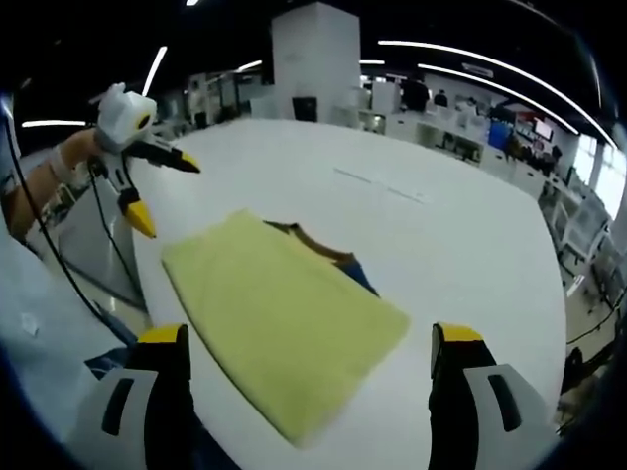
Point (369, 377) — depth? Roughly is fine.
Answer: Roughly 7 in from the viewpoint.
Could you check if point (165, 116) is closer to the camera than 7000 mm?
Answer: yes
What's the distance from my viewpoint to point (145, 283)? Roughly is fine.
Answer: Close to 11 in.
